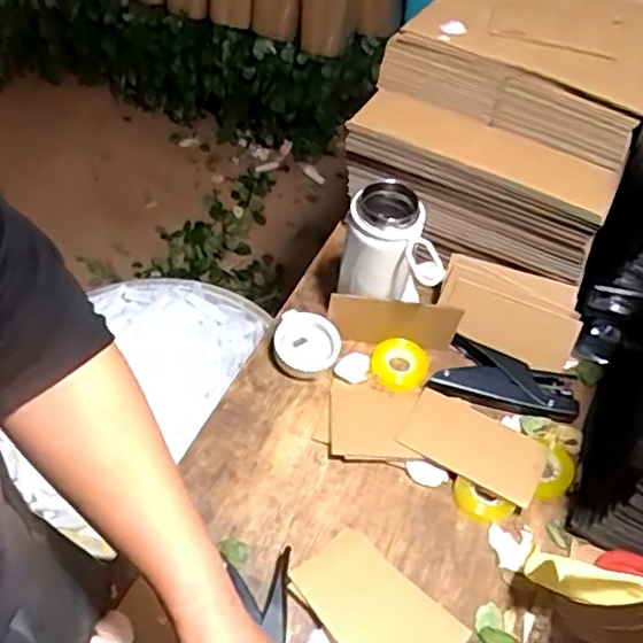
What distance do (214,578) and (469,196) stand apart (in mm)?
477

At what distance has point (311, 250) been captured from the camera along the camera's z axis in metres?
1.975

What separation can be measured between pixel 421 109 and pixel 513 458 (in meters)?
0.393

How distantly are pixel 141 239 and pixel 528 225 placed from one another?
1.446 meters

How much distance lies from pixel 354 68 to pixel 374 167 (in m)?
1.548

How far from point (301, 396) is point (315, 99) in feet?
5.322

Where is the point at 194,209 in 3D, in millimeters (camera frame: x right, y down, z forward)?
(-378, -333, 2025)

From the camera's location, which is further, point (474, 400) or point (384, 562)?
point (474, 400)

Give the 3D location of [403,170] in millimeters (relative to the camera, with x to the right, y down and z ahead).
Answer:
(89, -164, 741)

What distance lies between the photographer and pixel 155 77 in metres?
2.273

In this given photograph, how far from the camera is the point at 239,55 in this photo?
2142 mm

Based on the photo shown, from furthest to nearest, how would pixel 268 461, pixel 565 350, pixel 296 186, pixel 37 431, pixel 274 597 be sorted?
1. pixel 296 186
2. pixel 565 350
3. pixel 268 461
4. pixel 274 597
5. pixel 37 431

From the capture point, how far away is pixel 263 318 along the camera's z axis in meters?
1.307

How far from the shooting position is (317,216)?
2.074 m

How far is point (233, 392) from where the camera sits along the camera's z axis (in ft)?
2.316

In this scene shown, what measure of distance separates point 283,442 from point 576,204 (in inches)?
14.55

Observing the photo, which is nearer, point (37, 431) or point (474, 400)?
point (37, 431)

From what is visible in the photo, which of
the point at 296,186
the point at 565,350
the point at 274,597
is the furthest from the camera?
the point at 296,186

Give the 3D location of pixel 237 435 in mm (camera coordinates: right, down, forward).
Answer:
(-83, 113, 671)

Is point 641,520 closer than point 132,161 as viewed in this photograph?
Yes

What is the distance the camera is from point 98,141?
7.207 feet

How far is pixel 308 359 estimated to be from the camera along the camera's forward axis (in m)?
0.724

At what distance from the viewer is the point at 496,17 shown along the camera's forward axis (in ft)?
2.542
